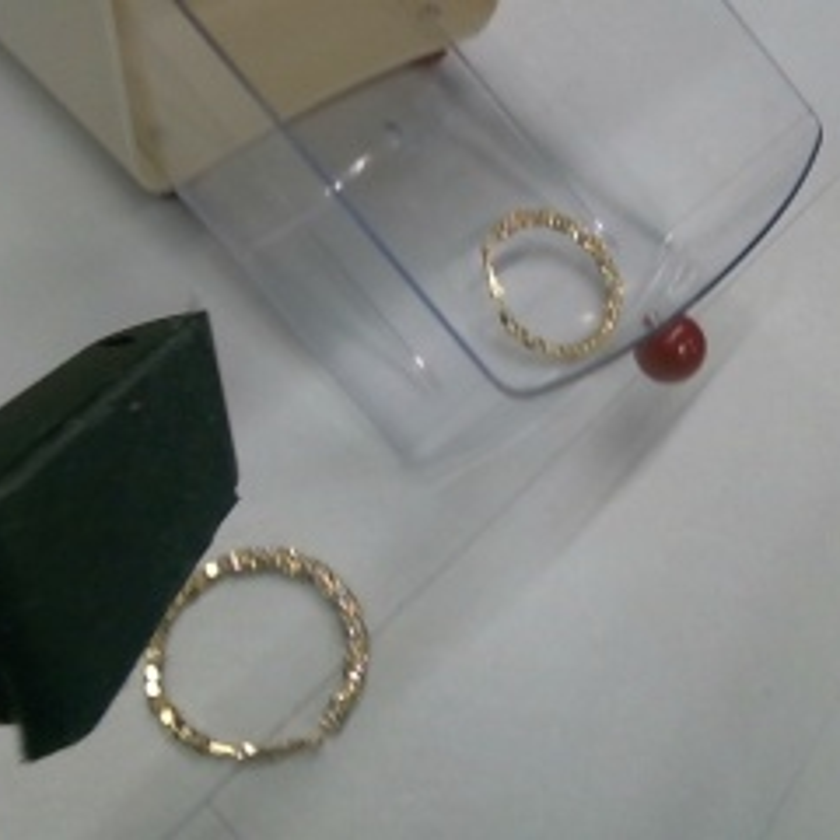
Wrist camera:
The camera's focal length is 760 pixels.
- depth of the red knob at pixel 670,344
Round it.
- 18cm, roughly.
